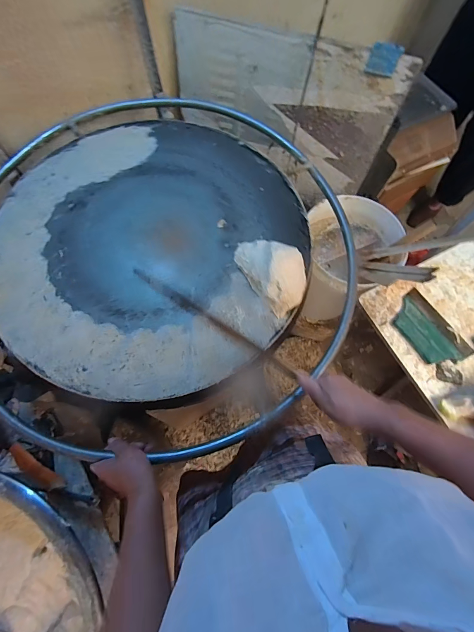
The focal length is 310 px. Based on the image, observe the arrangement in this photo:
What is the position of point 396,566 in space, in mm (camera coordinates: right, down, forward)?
(98, 155, 204)

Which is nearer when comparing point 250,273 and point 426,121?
point 250,273

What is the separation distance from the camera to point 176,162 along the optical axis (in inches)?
26.93

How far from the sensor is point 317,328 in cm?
110.2

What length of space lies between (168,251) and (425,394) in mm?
642

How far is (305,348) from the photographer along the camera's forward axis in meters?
1.203

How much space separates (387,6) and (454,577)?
1596mm

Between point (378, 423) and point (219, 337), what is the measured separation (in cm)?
27.3

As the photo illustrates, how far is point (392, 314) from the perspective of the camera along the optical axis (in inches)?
30.57

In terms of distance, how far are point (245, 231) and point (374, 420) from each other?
1.339 ft

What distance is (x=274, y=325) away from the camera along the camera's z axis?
1.858 ft

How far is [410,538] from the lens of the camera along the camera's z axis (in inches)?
8.37

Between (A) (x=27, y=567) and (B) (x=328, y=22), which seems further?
(B) (x=328, y=22)

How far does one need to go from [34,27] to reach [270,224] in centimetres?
68.3

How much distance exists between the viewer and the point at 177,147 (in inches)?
27.78

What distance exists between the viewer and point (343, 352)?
1.429 meters

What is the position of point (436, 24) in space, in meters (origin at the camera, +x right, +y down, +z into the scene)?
(0.758, -1.110, 1.182)

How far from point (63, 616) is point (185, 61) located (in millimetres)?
1243

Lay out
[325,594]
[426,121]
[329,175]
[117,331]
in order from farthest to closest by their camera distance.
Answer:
1. [426,121]
2. [329,175]
3. [117,331]
4. [325,594]

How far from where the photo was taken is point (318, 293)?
109.0 cm

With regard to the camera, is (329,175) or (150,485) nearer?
(150,485)

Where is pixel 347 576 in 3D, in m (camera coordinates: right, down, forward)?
(0.070, 0.167, 0.210)

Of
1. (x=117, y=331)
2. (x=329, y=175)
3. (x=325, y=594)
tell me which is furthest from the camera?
(x=329, y=175)
